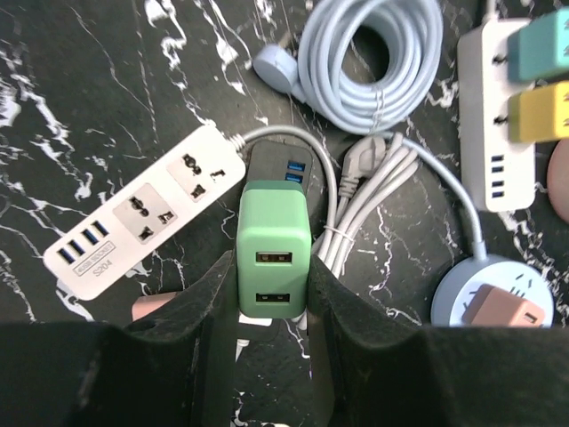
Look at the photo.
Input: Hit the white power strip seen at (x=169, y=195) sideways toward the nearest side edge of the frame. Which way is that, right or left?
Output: left
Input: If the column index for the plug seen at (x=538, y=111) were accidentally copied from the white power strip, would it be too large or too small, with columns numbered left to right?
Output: too small
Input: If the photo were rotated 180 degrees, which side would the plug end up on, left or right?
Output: left
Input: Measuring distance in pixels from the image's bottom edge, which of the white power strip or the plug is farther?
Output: the plug
